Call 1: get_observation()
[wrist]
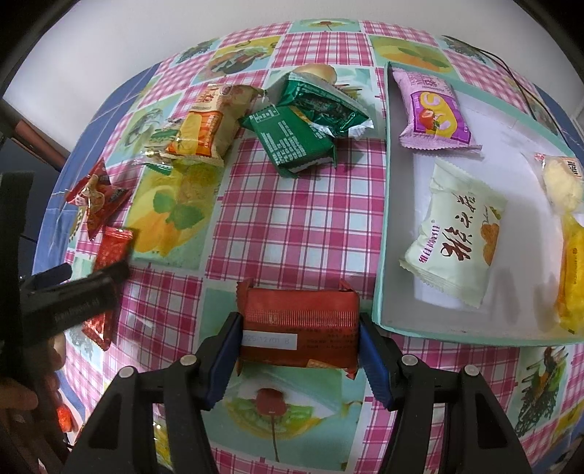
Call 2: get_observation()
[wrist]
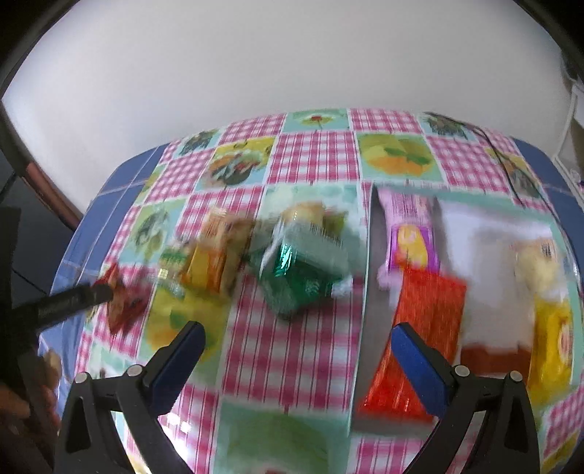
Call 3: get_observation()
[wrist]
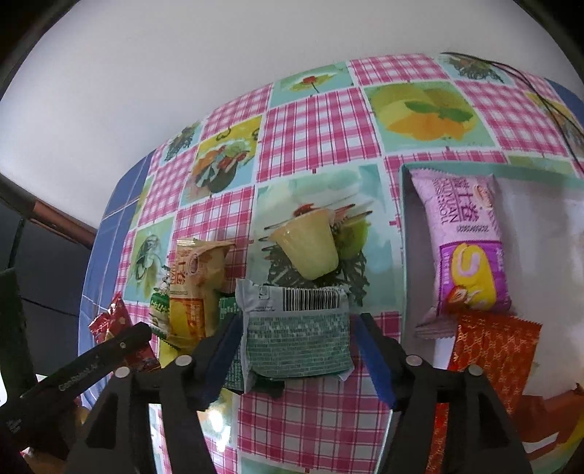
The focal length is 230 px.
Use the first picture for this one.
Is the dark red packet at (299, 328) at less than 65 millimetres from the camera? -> no
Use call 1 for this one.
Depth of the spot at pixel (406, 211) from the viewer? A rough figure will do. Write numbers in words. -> one hundred thirty-one millimetres
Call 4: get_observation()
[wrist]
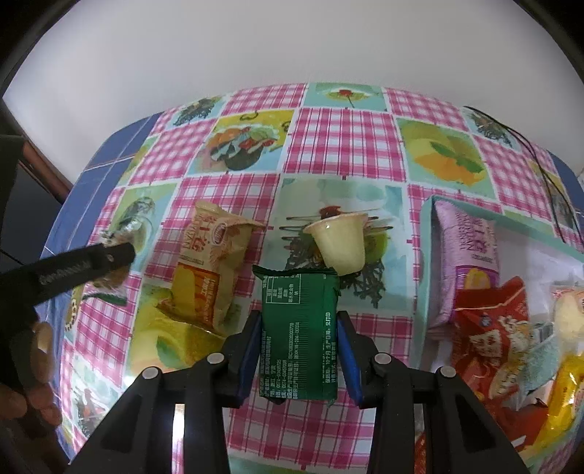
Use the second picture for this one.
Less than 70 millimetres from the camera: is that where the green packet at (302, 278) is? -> no
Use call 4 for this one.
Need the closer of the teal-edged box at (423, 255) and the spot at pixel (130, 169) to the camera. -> the teal-edged box at (423, 255)
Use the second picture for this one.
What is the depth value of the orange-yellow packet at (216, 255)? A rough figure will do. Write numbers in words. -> one hundred ninety-eight millimetres
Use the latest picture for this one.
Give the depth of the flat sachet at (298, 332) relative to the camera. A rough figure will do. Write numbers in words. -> one hundred two millimetres
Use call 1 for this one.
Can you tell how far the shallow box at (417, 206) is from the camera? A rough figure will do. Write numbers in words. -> one hundred thirty-one millimetres
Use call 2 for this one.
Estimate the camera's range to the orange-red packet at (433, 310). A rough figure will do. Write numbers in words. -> one hundred forty millimetres
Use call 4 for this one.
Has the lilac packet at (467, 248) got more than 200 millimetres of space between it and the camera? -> no
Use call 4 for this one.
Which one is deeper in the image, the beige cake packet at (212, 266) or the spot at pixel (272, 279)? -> the beige cake packet at (212, 266)
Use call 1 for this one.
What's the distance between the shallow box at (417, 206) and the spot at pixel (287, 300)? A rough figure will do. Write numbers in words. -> one hundred two millimetres
